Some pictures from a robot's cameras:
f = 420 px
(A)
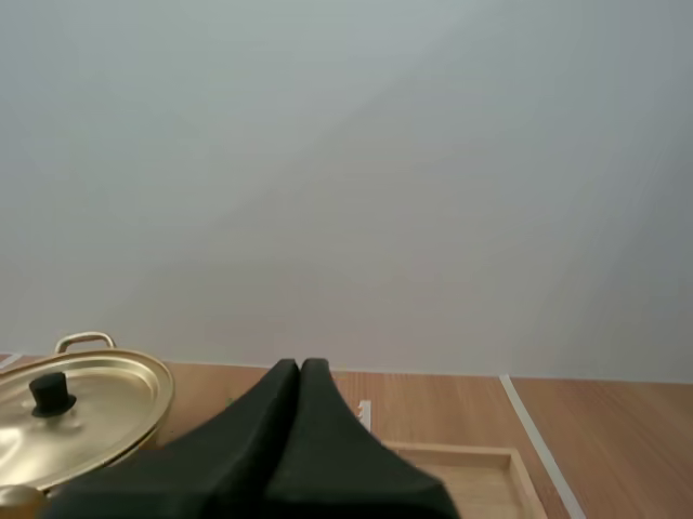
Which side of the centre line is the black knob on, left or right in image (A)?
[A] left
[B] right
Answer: A
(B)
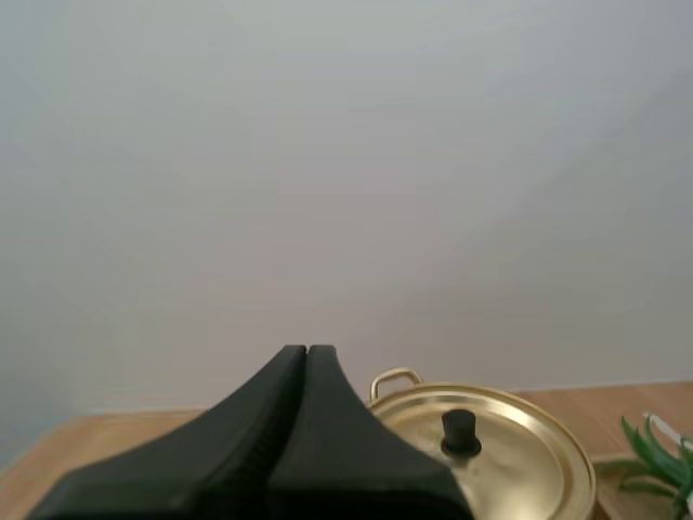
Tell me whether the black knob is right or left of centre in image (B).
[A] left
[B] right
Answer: B
